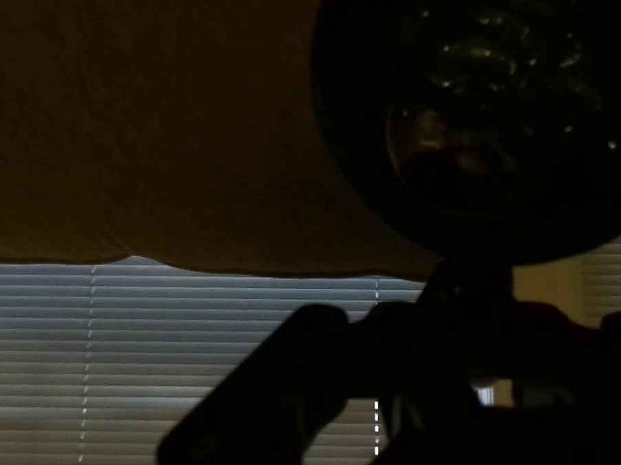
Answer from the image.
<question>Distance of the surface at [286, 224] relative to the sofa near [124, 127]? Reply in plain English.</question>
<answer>Straight line: 17.8 centimeters.</answer>
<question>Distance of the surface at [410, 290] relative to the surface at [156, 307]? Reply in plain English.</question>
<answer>Straight line: 46.7 centimeters.</answer>
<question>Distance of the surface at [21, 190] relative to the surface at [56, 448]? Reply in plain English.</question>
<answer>Straight line: 61.5 centimeters.</answer>
